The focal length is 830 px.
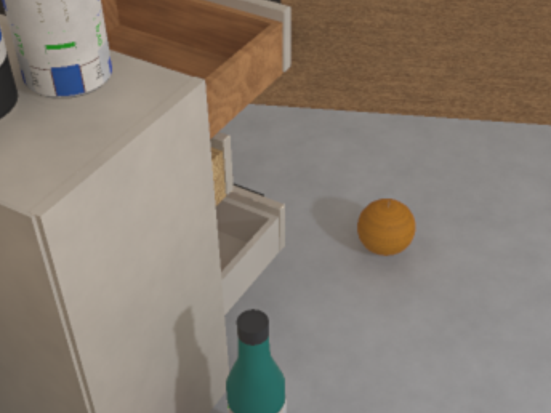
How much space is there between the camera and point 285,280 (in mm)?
1128

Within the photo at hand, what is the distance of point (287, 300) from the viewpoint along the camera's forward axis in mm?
1100

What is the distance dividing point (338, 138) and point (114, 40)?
1.740ft

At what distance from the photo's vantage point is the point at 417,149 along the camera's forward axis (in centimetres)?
135.4

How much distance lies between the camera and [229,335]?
1053 millimetres

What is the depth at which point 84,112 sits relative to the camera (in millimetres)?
685

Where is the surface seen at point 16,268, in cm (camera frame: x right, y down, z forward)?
(-19.8, 4.8, 64.2)

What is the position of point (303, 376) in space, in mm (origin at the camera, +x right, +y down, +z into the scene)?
(34, 208, 1000)

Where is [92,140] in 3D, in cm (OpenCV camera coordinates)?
(-14.2, -5.1, 65.7)

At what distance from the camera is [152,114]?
682mm

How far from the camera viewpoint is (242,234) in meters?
1.042

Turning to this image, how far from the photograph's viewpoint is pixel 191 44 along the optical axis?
921mm

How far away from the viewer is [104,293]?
2.257 ft
